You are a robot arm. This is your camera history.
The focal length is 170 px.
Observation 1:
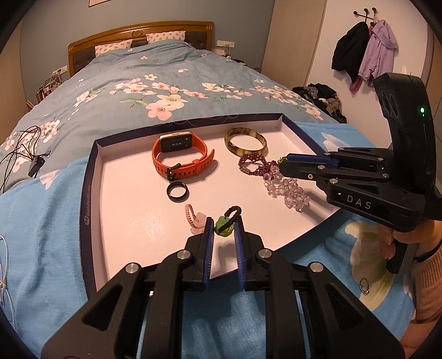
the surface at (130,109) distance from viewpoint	36.9 centimetres.
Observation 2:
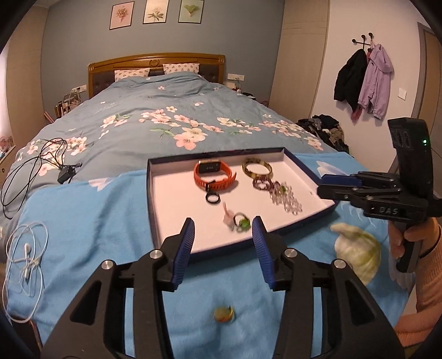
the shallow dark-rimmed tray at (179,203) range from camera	24.8 centimetres.
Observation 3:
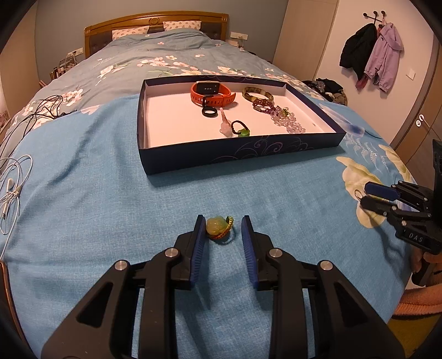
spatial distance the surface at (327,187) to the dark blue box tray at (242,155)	11.0 centimetres.
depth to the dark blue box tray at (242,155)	17.7 centimetres.
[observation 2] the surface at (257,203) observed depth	26.8 centimetres.
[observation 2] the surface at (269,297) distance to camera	15.0 centimetres.
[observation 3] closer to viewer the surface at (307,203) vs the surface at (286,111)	The surface at (307,203).
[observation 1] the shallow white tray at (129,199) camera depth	15.8 centimetres.
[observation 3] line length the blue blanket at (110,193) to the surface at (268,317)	16.4 centimetres.
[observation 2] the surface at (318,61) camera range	144.6 centimetres.
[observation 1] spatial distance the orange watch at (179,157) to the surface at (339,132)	39.6 centimetres.
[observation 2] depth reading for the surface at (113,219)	20.0 centimetres.
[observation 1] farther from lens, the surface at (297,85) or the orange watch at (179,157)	The surface at (297,85).
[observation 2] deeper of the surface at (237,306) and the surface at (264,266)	The surface at (237,306).
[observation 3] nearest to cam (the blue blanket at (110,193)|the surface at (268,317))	The surface at (268,317).
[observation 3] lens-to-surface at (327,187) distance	17.7 centimetres.
